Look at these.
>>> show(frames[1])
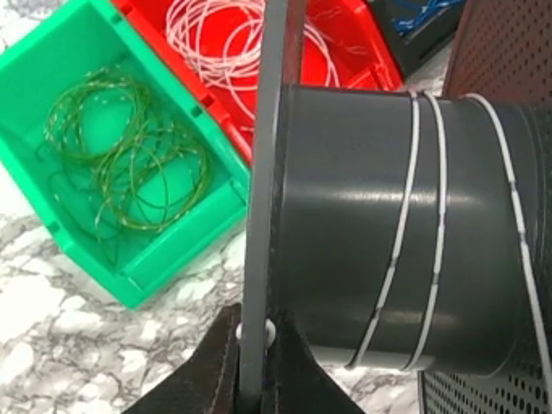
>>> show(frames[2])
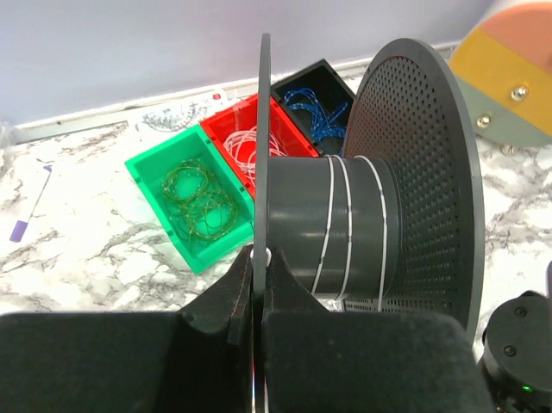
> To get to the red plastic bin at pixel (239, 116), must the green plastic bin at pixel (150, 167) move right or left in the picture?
Right.
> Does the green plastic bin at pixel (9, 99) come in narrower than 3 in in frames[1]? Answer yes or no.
No.
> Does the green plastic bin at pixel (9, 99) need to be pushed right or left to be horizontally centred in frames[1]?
Right.
